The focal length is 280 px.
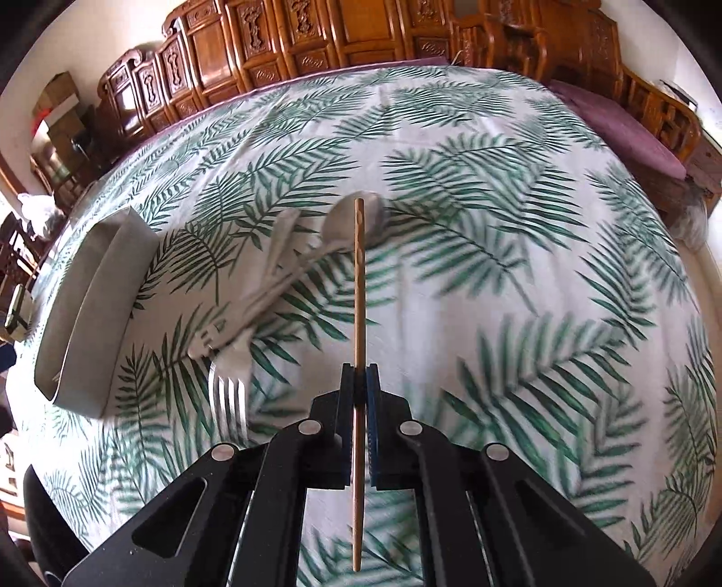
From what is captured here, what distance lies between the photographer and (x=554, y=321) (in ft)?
0.436

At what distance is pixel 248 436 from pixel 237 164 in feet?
0.955

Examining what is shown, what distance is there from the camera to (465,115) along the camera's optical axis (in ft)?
0.840

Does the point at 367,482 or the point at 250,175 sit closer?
the point at 367,482

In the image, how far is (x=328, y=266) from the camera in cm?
17.7

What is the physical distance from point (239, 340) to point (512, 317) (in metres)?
0.156

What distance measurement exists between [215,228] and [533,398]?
273mm

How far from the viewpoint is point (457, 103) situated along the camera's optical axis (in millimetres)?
279

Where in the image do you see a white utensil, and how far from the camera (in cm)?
(278, 253), 18.6 cm

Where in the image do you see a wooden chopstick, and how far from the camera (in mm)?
[358, 289], 149 mm

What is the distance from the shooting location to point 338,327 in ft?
0.511

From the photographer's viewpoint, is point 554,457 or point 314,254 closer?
point 554,457

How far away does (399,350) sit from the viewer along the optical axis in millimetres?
143

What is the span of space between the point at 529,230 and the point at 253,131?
36.5cm

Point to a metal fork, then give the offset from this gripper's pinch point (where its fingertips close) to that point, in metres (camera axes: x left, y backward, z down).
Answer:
(229,393), offset (0.070, -0.002, 0.010)

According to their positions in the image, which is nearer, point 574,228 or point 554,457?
point 554,457

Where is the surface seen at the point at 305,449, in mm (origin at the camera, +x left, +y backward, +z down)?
(15, -71, 41)

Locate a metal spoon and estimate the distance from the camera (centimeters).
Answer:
(339,223), 18.3 centimeters

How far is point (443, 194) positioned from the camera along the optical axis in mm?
193

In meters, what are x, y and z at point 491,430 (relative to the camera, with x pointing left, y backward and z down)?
(-0.064, -0.115, 0.061)

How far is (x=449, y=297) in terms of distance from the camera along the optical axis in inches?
6.01
